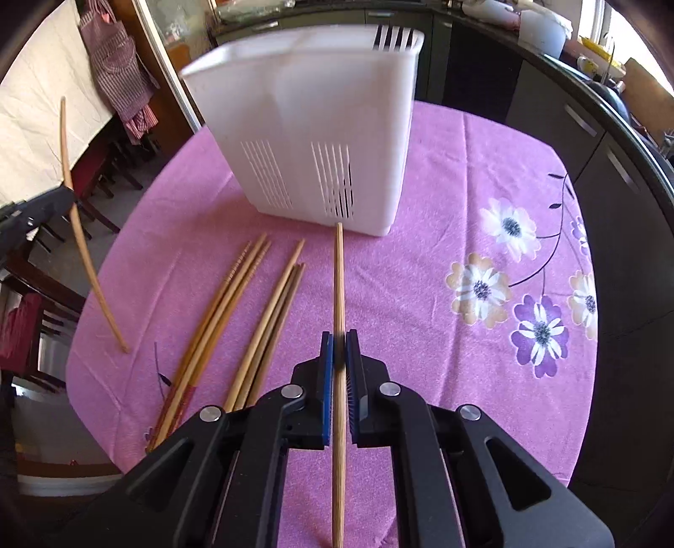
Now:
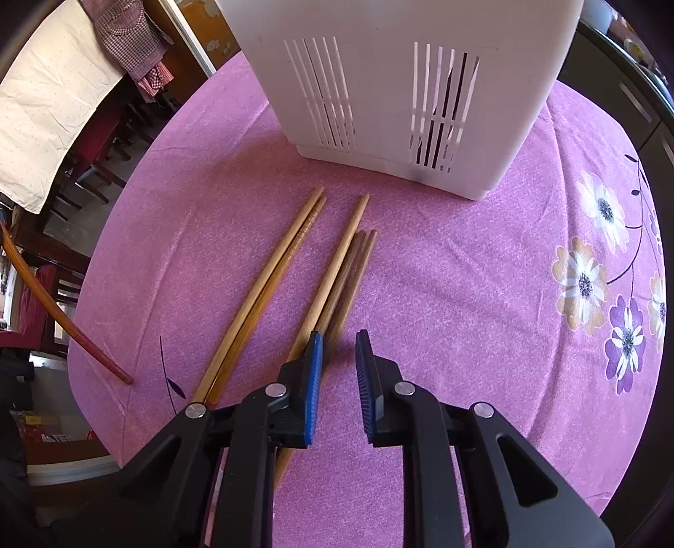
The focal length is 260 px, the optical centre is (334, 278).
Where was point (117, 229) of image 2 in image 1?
[117, 262]
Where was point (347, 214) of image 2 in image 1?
[287, 253]
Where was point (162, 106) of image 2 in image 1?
[146, 148]
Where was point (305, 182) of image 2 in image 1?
[260, 231]
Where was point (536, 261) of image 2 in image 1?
[430, 275]
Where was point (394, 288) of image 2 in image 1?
[317, 301]
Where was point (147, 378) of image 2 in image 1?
[142, 375]
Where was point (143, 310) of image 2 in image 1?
[141, 324]
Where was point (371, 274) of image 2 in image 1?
[301, 292]
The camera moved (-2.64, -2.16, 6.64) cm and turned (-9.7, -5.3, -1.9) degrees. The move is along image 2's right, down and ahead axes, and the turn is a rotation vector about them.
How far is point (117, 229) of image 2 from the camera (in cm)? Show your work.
Same point in image 1: (117, 262)
Lens distortion: too large to triangulate
Estimated depth ≈ 19.8 cm
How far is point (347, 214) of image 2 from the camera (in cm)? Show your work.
Same point in image 1: (287, 253)
Lens distortion: small
Without the rotation = (287, 253) rotated by (9.7, 5.3, 1.9) degrees = (312, 207)
Parallax in x = 312 - 347 = -35 px
Pixels from centre = 312 - 334 = -22 px
Depth = (focal length * move right - pixels from centre * move ahead) / parallax = (260 * (-2.64) - (-22) * 6.64) / (-35) = (-686.4 - (-146.08)) / (-35) = -540.32 / (-35) = 15.4 cm
